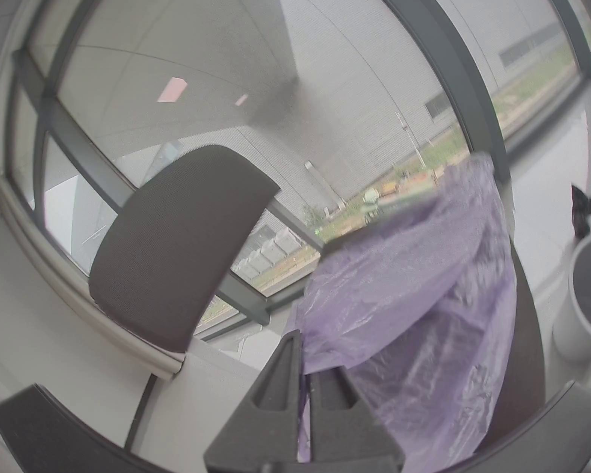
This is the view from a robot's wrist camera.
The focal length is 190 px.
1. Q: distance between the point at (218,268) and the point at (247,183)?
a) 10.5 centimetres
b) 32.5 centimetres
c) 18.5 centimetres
c
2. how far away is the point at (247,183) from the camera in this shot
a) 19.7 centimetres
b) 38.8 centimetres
b
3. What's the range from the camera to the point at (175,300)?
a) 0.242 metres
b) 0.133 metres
a
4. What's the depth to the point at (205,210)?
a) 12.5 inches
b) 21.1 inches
a
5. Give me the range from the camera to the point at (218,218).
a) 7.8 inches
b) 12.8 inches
b
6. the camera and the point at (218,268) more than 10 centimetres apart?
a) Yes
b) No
a
